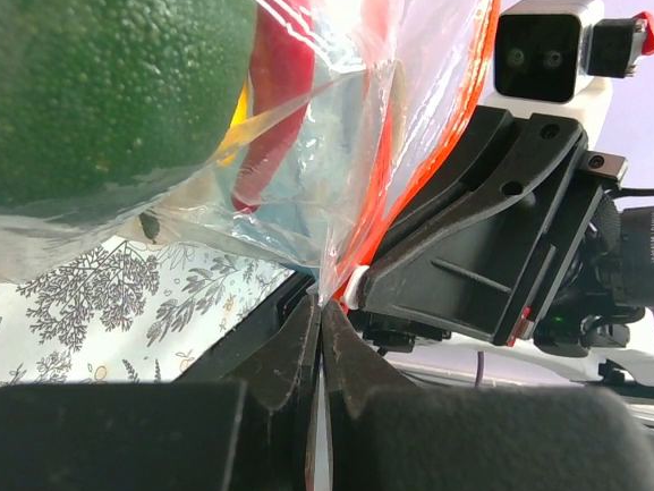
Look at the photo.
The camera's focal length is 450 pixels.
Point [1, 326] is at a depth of 7 in.
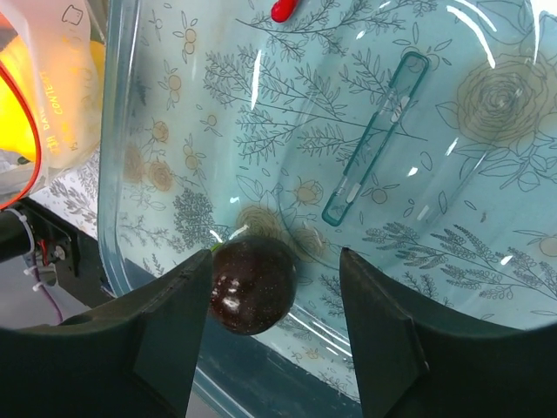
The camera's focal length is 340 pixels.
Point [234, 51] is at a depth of 9 in.
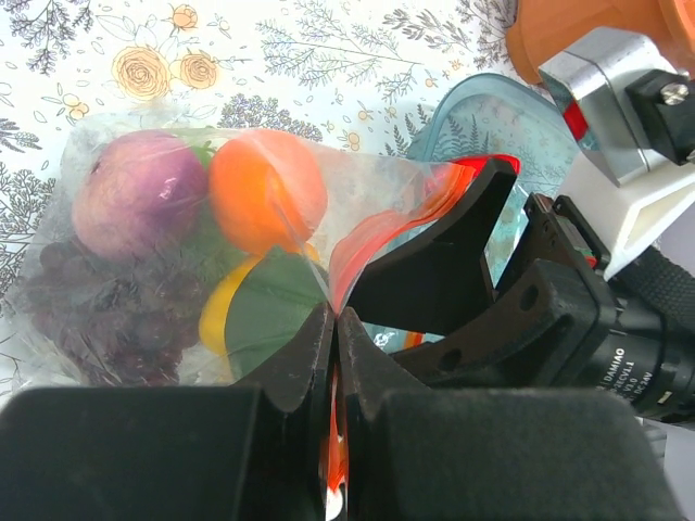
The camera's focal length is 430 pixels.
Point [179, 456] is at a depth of 1 in.
